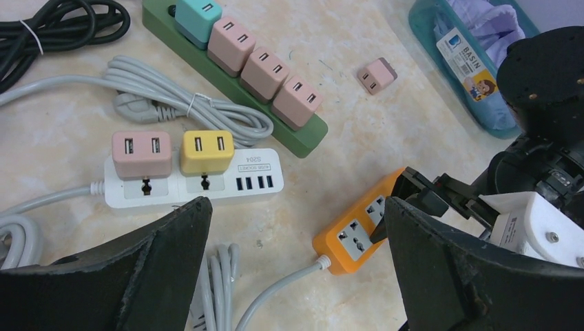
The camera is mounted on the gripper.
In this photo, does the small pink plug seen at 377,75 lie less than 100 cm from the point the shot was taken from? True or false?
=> True.
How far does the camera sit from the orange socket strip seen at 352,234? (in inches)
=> 12.3 in, roughly.
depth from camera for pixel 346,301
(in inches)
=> Estimated at 12.6 in.
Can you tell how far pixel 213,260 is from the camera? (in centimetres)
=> Pixel 213,260 sits about 27.8 cm away.
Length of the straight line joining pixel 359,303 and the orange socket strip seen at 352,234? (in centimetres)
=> Looks like 8.0 cm.
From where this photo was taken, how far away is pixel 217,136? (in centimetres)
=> Approximately 24.5 cm.
